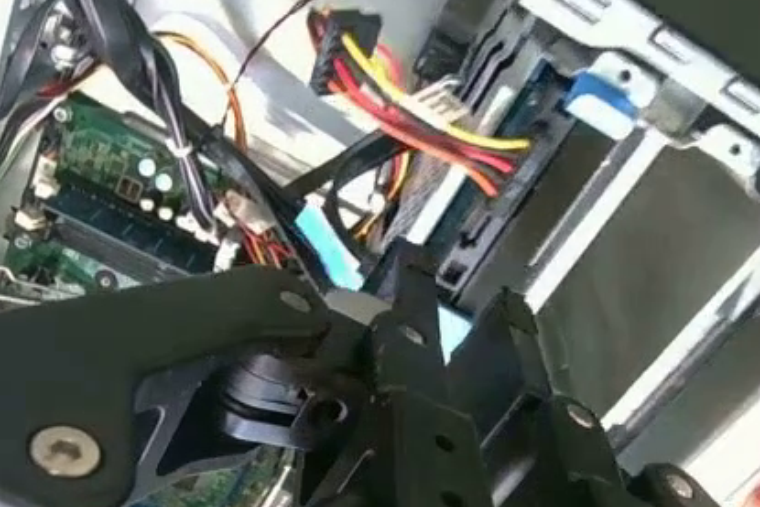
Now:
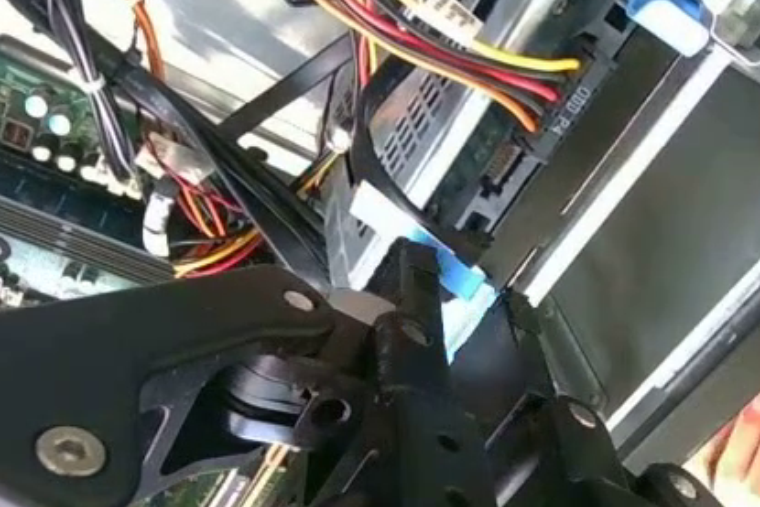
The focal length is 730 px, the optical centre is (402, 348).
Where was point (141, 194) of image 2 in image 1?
[219, 241]
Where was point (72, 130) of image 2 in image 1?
[173, 187]
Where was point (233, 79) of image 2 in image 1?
[310, 152]
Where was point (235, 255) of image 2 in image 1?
hidden
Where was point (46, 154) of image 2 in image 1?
[150, 205]
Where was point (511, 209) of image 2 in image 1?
[486, 259]
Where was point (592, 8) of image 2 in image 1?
[544, 101]
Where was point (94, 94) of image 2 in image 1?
[183, 158]
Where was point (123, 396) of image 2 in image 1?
on the gripper
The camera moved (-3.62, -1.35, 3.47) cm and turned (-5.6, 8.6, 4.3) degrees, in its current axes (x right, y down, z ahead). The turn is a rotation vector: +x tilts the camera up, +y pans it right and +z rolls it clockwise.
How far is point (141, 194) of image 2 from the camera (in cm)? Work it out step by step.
In image 1: (219, 241)
Lens distortion: small
Corrected for the turn = (219, 241) rotated by (5.6, -8.6, -4.3) degrees = (81, 179)
Shift in x = 81 - 141 = -60 px
Pixels from centre = 81 - 402 = -321 px
Depth = (focal length * move right - pixels from centre * move ahead) / shift = (730 * (-3.62) - (-321) * 3.47) / (-60) = (-2642.6 - (-1113.87)) / (-60) = -1528.73 / (-60) = 25.5 cm
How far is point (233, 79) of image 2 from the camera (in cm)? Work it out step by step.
In image 1: (310, 152)
Lens distortion: small
Corrected for the turn = (310, 152) rotated by (5.6, -8.6, -4.3) degrees = (172, 77)
Shift in x = 172 - 233 = -61 px
Pixels from centre = 172 - 402 = -230 px
Depth = (focal length * move right - pixels from centre * move ahead) / shift = (730 * (-3.62) - (-230) * 3.47) / (-61) = (-2642.6 - (-798.1)) / (-61) = -1844.5 / (-61) = 30.2 cm
